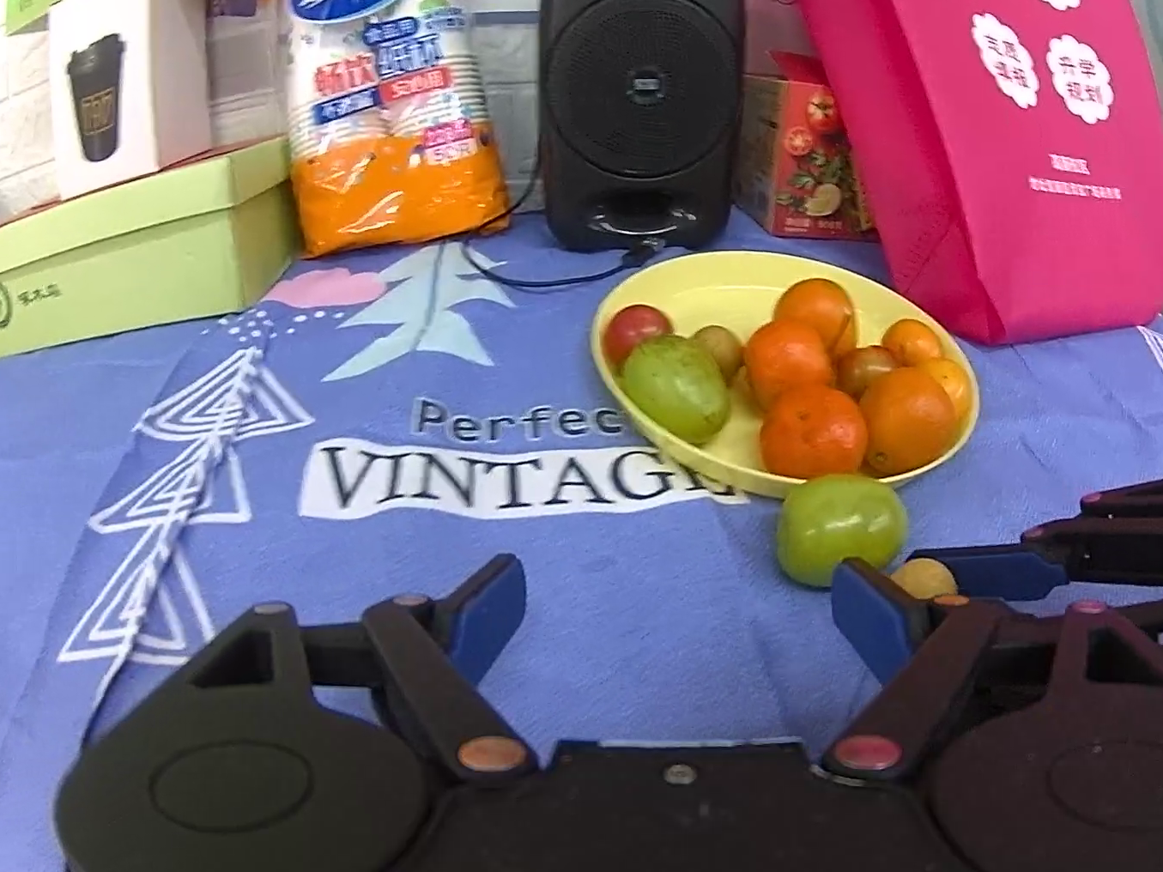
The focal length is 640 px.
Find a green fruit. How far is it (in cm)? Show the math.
Pixel: (836, 517)
Edges: (776, 549), (901, 502)
Span in the image = sqrt((901 - 776)^2 + (549 - 502)^2) = 134 px
Real span ≈ 4.3 cm
Distance from the camera = focal length * real span / span in the image = 640 * 4.3 / 134 = 20.5 cm
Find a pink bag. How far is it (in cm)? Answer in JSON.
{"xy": [975, 29], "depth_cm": 33.0}
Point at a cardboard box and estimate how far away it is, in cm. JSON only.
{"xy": [197, 239], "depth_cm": 28.1}
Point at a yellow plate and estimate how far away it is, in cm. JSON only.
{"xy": [731, 288], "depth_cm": 35.9}
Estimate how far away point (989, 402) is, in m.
0.300
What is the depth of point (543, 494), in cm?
22.9
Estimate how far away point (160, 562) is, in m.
0.168
